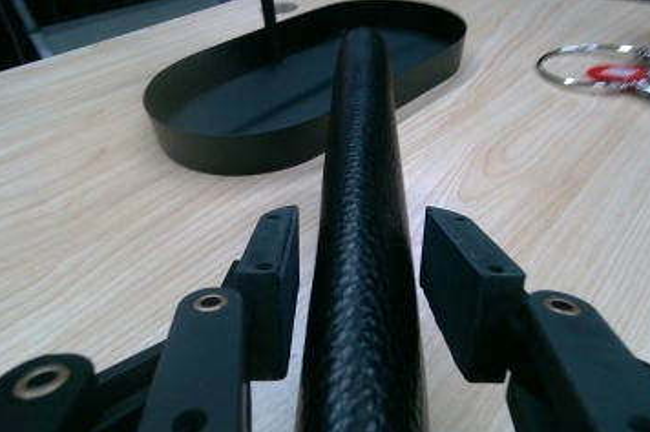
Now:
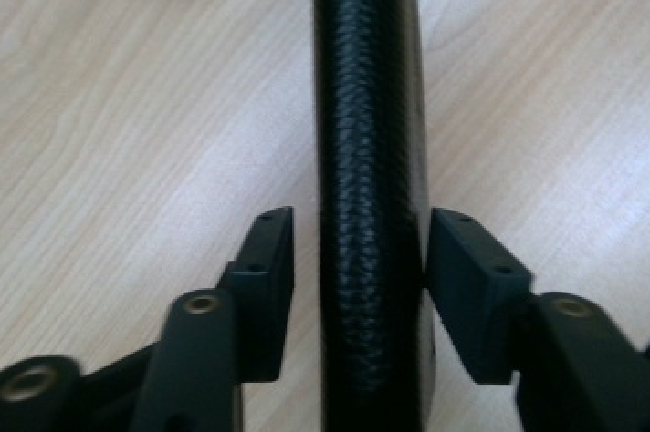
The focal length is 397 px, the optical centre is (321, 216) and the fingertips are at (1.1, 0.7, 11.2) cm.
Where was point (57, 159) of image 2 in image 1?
[37, 296]
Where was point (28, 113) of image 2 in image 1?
[33, 256]
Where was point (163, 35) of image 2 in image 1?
[187, 214]
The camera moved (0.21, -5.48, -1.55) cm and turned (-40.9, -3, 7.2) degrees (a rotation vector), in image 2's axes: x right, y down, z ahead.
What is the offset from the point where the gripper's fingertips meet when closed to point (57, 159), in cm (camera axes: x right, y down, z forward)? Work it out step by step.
Same point in image 1: (37, 296)
Lens distortion: small
With the camera's turn undone = (37, 296) rotated by (40.9, 3, -7.2) degrees = (38, 34)
Disparity in y = 34 - 159 = -125 px
Pixels from centre = 34 - 216 = -182 px
Depth = (focal length * move down - pixels from centre * move ahead) / disparity = (397 * (-5.48) - (-182) * (-1.55)) / (-125) = (-2175.56 - 282.1) / (-125) = -2457.66 / (-125) = 19.7 cm
Right of the camera: about -13.3 cm
Down from the camera: about -2.9 cm
Offset = (right, down, depth) - fingertips = (-13.3, -2.9, 19.7) - (1.1, 0.7, 11.2) = (-14.4, -3.6, 8.5) cm
Between the fingers? no
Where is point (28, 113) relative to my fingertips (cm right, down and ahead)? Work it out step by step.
Same point in image 1: (33, 256)
Lens distortion: small
With the camera's turn undone = (33, 256) rotated by (40.9, 3, -7.2) degrees = (7, -12)
Disparity in y = -12 - 113 = -125 px
Pixels from centre = -12 - 216 = -228 px
Depth = (focal length * move down - pixels from centre * move ahead) / disparity = (397 * (-5.48) - (-228) * (-1.55)) / (-125) = (-2175.56 - 353.4) / (-125) = -2528.96 / (-125) = 20.2 cm
Right of the camera: about -15.1 cm
Down from the camera: about -5.3 cm
Offset = (right, down, depth) - fingertips = (-15.1, -5.3, 20.2) - (1.1, 0.7, 11.2) = (-16.2, -6.0, 9.0) cm
Between the fingers? no
